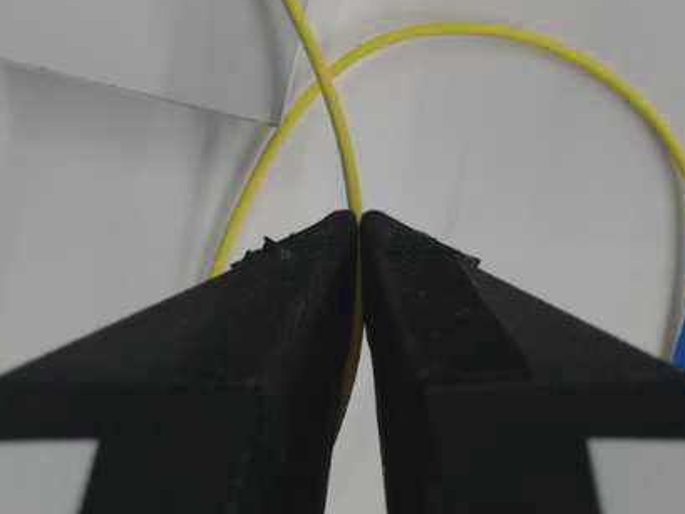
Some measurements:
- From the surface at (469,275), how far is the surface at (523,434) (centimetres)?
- Estimated: 5cm.
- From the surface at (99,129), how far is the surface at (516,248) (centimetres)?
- Estimated: 9cm.
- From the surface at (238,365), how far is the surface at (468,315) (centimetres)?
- Estimated: 3cm.
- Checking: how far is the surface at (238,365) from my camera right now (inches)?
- Its depth is about 3in.
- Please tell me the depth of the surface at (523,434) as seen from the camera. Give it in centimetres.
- The camera is 7cm from the surface at (523,434).
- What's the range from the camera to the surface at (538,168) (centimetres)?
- Close to 21cm.
